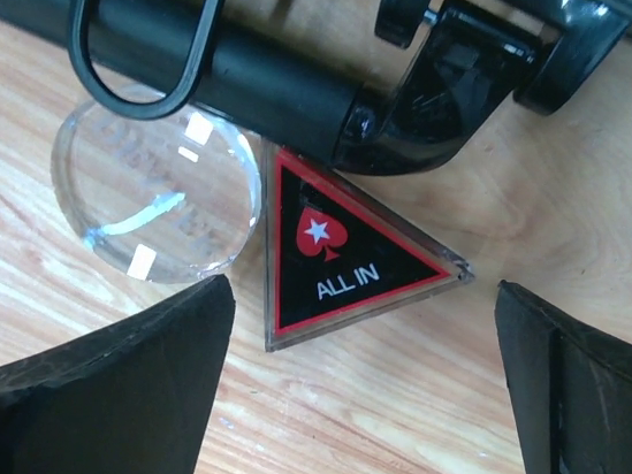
How far is the triangular button @ (357, 265) displaced sideways from the gripper fingers? Roughly is fine.
Answer: 1 millimetre to the left
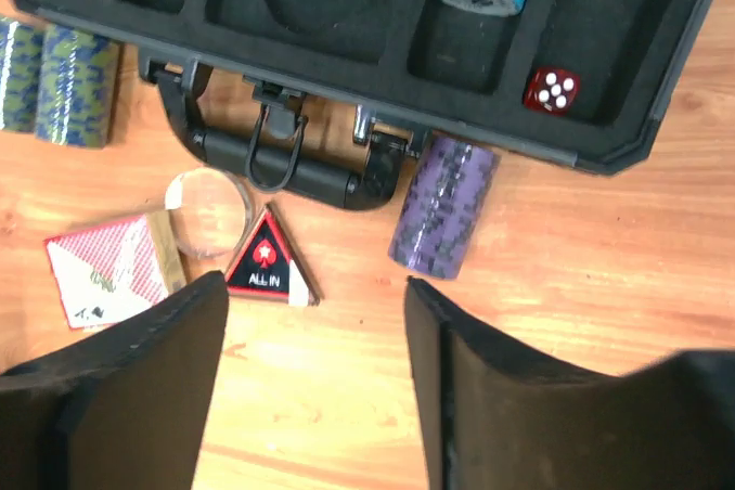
How far is the purple chip roll @ (453, 178) displaced sideways from the gripper fingers? Roughly is fine.
Answer: 64 millimetres to the right
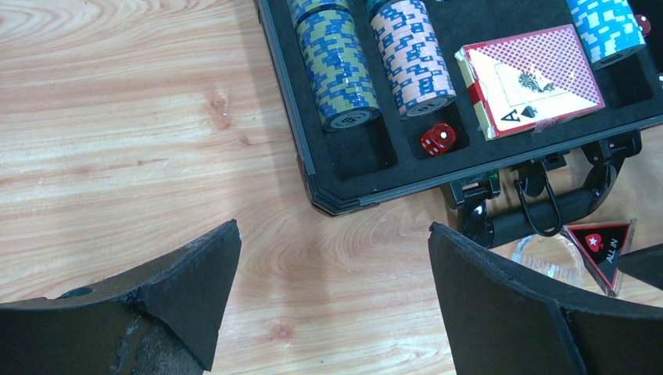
How far is the red-backed card deck @ (532, 87) displaced sideways from the gripper fingers? Roughly is fine.
Answer: 133 millimetres to the right
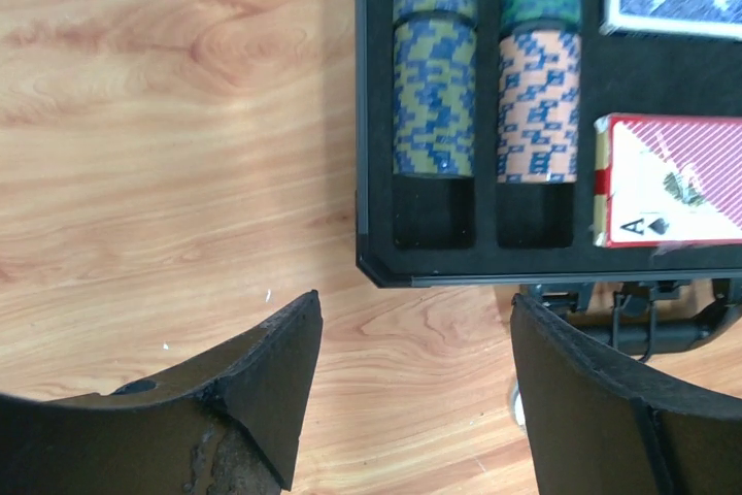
How far is the red-backed card deck @ (680, 164) displaced sideways from the gripper fingers? Roughly is fine.
Answer: 133 millimetres to the right
